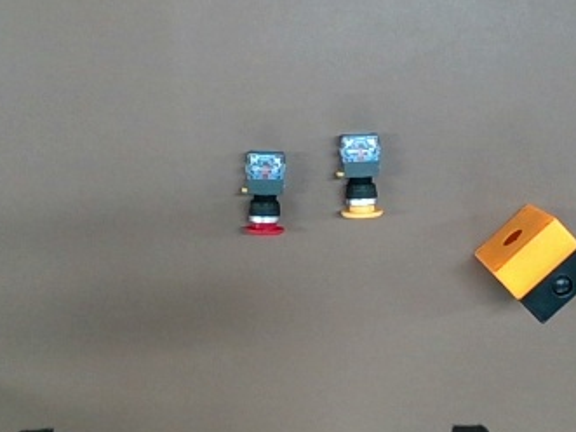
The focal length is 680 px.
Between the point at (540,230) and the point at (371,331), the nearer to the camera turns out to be the point at (540,230).
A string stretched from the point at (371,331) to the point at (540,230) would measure 192 mm.
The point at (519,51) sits 610 mm from the camera.
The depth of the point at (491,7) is 602 mm.
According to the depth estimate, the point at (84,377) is 683 mm from the camera.
